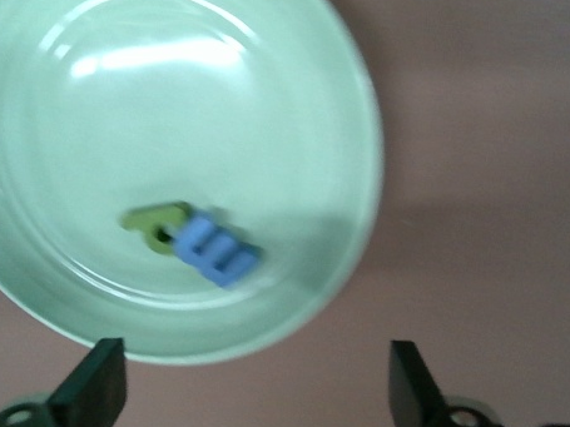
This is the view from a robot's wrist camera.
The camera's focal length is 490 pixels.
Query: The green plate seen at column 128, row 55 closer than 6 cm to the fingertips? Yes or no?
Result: No.
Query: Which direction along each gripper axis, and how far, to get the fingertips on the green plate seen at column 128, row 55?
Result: Left by 5.9 cm / up by 11.5 cm / forward by 5.9 cm.
